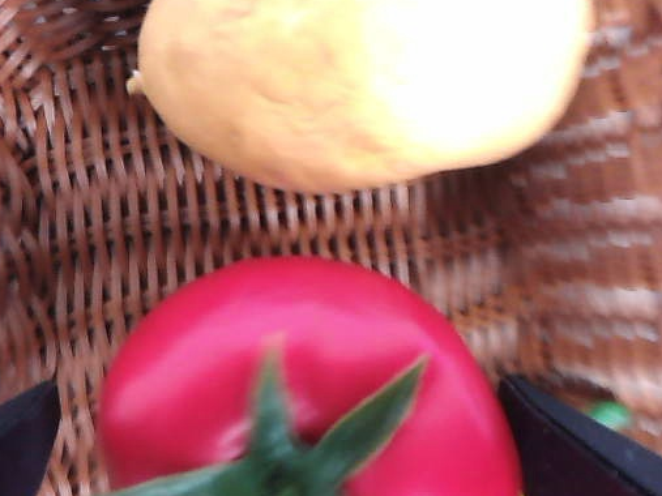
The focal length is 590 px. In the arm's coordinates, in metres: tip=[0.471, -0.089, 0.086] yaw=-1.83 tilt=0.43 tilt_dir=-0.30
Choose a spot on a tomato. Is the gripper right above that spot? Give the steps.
Tomato: at (304, 423)
Spot straight below the gripper: (286, 395)
Offset right in the picture ~ 0.003 m
Offset up in the picture ~ 0.000 m
Picture right, in the arm's axes = (cos(yaw), sin(yaw)) = (cos(-1.83), sin(-1.83)) = (-0.256, -0.967)
Picture up, in the arm's axes = (-sin(yaw), cos(yaw)) = (0.967, -0.256)
Move = offset right * picture right + offset up * picture up = 0.003 * (-0.256, -0.967) + 0.000 * (0.967, -0.256) = (-0.001, -0.003) m
Goal = tip + move = (0.471, -0.089) + (-0.001, -0.003) = (0.470, -0.092) m
Distance to move = sqrt((-0.001)**2 + (-0.003)**2) = 0.003 m
Lined up (within 0.02 m)? 0.003 < 0.02, so yes
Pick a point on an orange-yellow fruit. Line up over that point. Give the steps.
Orange-yellow fruit: at (370, 48)
Spot straight below the gripper: (286, 395)
Offset right in the picture ~ 0.015 m
Offset up in the picture ~ 0.064 m
Picture right, in the arm's axes = (cos(yaw), sin(yaw)) = (cos(-1.83), sin(-1.83)) = (-0.256, -0.967)
Picture up, in the arm's axes = (-sin(yaw), cos(yaw)) = (0.967, -0.256)
Move = offset right * picture right + offset up * picture up = 0.015 * (-0.256, -0.967) + 0.064 * (0.967, -0.256) = (0.058, -0.031) m
Goal = tip + move = (0.471, -0.089) + (0.058, -0.031) = (0.529, -0.120) m
Distance to move = sqrt(0.058**2 + (-0.031)**2) = 0.066 m
Lined up to begin with (within 0.02 m)? 0.066 >= 0.02, so no
